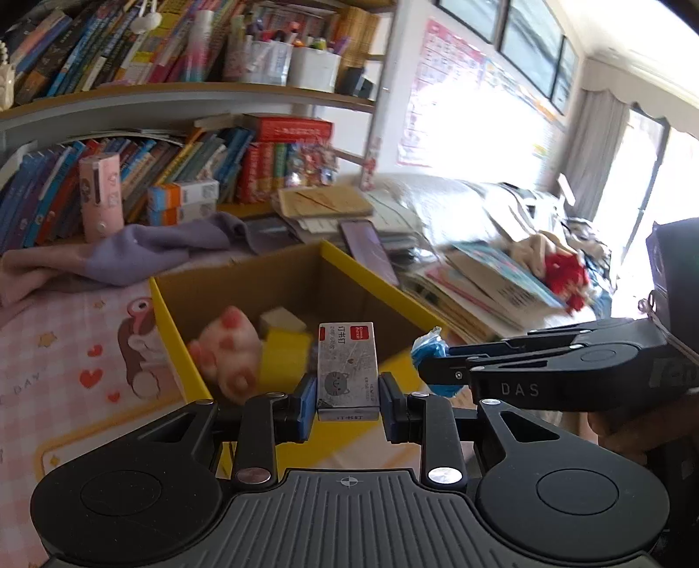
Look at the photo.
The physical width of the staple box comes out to 2.9 cm.
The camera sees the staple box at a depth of 15.4 cm.
